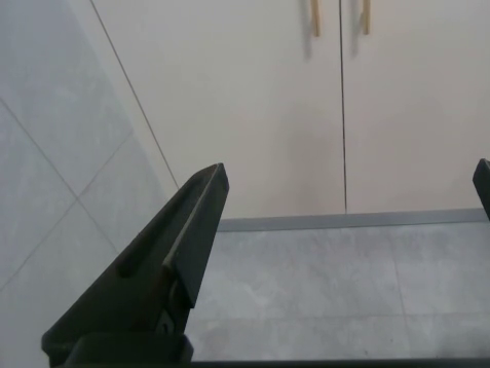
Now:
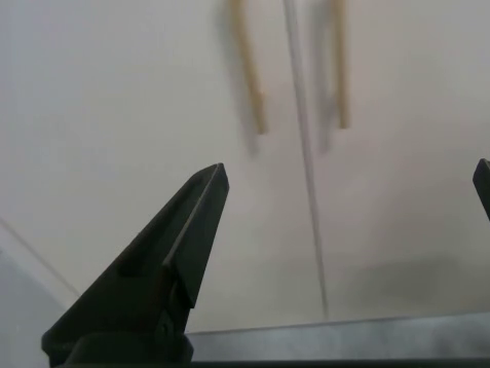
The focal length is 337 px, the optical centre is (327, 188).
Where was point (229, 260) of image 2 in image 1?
[282, 145]
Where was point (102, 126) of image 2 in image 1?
[222, 31]
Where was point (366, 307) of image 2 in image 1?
[375, 200]
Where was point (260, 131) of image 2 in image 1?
[315, 34]
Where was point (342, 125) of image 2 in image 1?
[366, 32]
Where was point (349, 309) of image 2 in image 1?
[363, 202]
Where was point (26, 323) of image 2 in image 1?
[144, 182]
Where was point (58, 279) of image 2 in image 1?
[163, 156]
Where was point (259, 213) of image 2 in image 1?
[307, 103]
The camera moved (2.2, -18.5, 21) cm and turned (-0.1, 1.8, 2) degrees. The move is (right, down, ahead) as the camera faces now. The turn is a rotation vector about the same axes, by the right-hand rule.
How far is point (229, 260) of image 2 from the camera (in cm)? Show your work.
Same point in image 1: (282, 145)
Lens distortion: small
Corrected for the turn = (282, 145) rotated by (0.1, -1.8, -2) degrees = (270, 146)
Parallax in y = 146 - 260 = -114 px
Pixels from centre = 146 - 188 = -42 px
Depth = (focal length * move down - pixels from centre * move ahead) / parallax = (337 * (-18.5) - (-42) * 21) / (-114) = (-6234.5 - (-882)) / (-114) = -5352.5 / (-114) = 47.0 cm
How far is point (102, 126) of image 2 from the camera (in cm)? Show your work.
Same point in image 1: (222, 31)
Lens distortion: small
Corrected for the turn = (222, 31) rotated by (0.1, -1.8, -2) degrees = (205, 33)
Parallax in x = 205 - 102 = 103 px
Pixels from centre = 205 - 327 = -122 px
Depth = (focal length * move right - pixels from centre * move ahead) / parallax = (337 * 2.2 - (-122) * 21) / 103 = (741.4 - (-2562)) / 103 = 3303.4 / 103 = 32.1 cm
